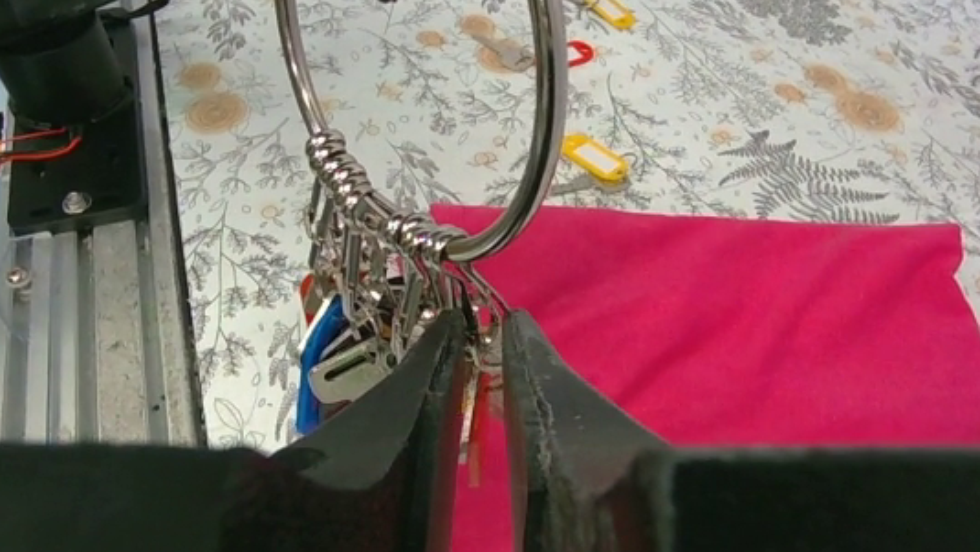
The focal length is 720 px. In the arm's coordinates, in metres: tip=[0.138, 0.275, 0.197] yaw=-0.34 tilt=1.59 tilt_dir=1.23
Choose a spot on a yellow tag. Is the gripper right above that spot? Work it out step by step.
Yellow tag: pixel (585, 153)
Where the gripper would land: (484, 325)
Offset right in the image ≈ 0.071 m
Offset up in the image ≈ 0.254 m
Image right, in the arm's axes = (cos(yaw), sin(yaw)) = (cos(-0.34), sin(-0.34)) = (0.943, -0.333)
Image up, in the arm's axes = (-sin(yaw), cos(yaw)) = (0.333, 0.943)
Move = offset right × image right + offset up × image up = 0.071 × (0.943, -0.333) + 0.254 × (0.333, 0.943) = (0.152, 0.216) m
Goal = tip + move = (0.138, 0.275) + (0.152, 0.216) = (0.290, 0.491) m
Distance to move = √(0.152² + 0.216²) = 0.264 m
Lined up (within 0.02 m)? 0.264 ≥ 0.02, so no
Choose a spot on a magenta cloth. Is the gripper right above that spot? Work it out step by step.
Magenta cloth: pixel (731, 332)
Where the gripper would land: (484, 325)
Offset right in the image ≈ 0.133 m
Offset up in the image ≈ 0.117 m
Image right, in the arm's axes = (cos(yaw), sin(yaw)) = (cos(-0.34), sin(-0.34)) = (0.943, -0.333)
Image up, in the arm's axes = (-sin(yaw), cos(yaw)) = (0.333, 0.943)
Move = offset right × image right + offset up × image up = 0.133 × (0.943, -0.333) + 0.117 × (0.333, 0.943) = (0.164, 0.066) m
Goal = tip + move = (0.138, 0.275) + (0.164, 0.066) = (0.302, 0.341) m
Distance to move = √(0.164² + 0.066²) = 0.177 m
Lined up (within 0.02 m)? 0.177 ≥ 0.02, so no
